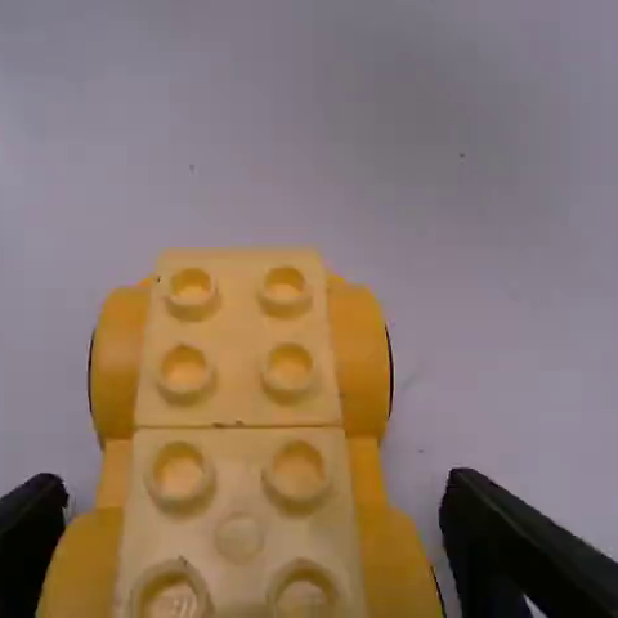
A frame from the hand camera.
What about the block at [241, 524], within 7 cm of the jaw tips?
yes
